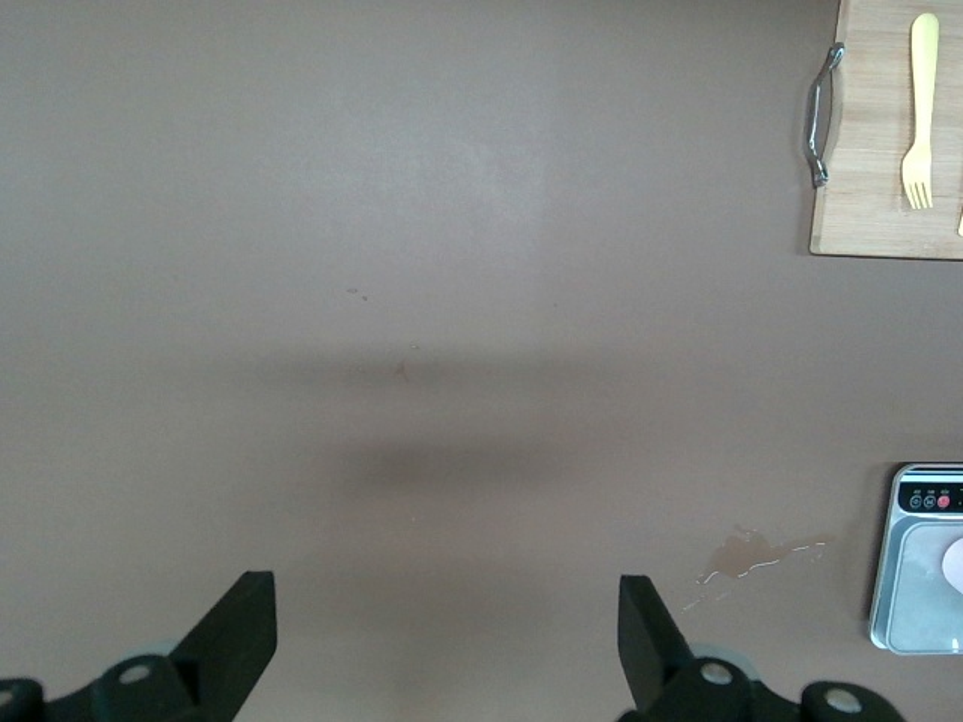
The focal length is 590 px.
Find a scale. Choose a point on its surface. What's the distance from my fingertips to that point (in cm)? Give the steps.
Where the fingertips would meet: pixel (449, 587), depth ~ 16.4 cm
Scale: pixel (918, 600), depth ~ 57.9 cm
Forward = object depth - fingertip depth = 57.9 - 16.4 = 41.5 cm
Right of the fingertips ~ 44.3 cm
Down from the fingertips ~ 17.1 cm
Straight-line distance = sqrt(forward**2 + right**2 + down**2) = sqrt(41.5**2 + 44.3**2 + 17.1**2) = 63.1 cm
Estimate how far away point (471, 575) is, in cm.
57.9
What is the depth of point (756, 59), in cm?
50.6
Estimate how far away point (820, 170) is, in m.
0.524
